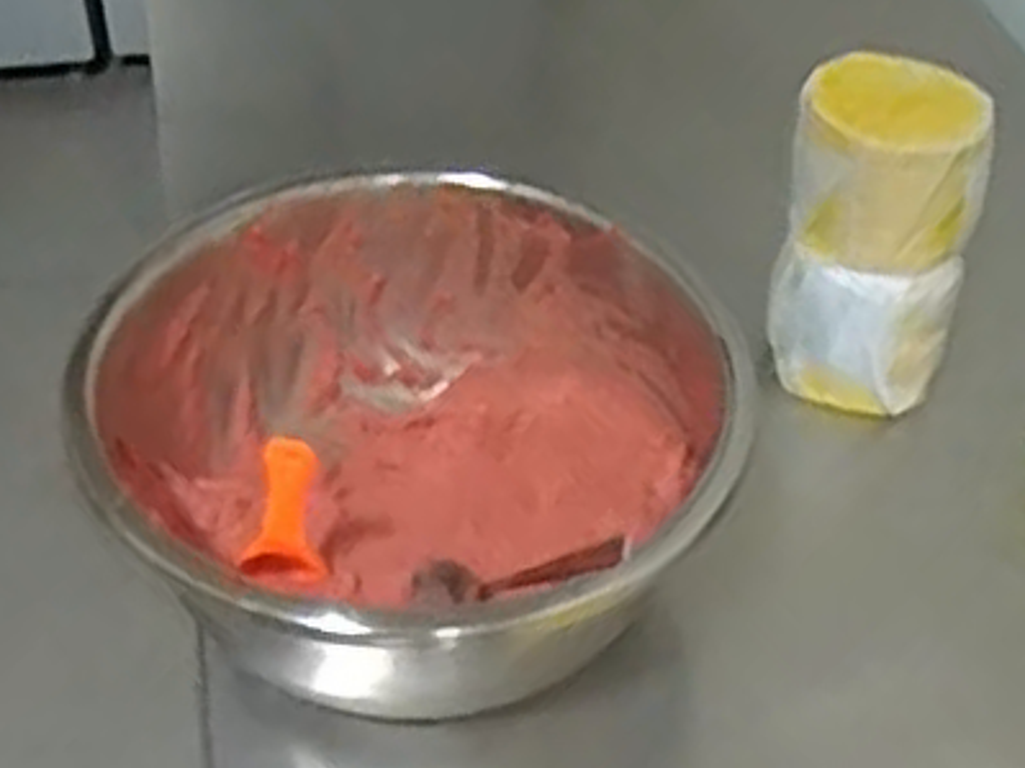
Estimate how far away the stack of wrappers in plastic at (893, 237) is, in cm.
80.2
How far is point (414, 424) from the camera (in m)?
0.638
